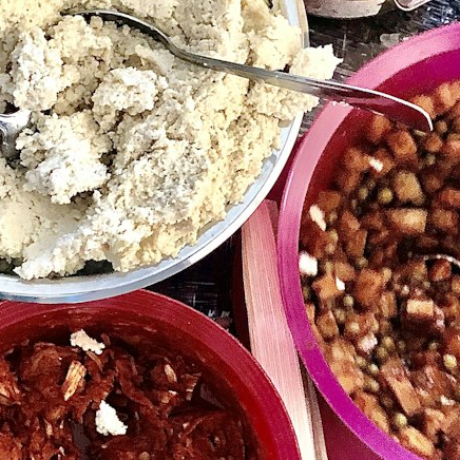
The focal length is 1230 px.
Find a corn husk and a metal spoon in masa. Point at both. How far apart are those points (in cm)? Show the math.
Corn husk: pixel (296, 405), depth: about 78.0 cm
Metal spoon in masa: pixel (279, 78), depth: about 63.2 cm
Gap across the image: about 18.7 cm
Depth gap = 78.0 - 63.2 = 14.8 cm
Total distance = sqrt(gap across the image^2 + depth gap^2) = sqrt(18.7^2 + 14.8^2) = 23.8 cm
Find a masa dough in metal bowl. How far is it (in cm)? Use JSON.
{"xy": [68, 70], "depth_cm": 63.6}
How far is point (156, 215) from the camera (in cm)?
62.7
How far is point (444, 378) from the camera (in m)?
0.75
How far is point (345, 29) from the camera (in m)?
0.81
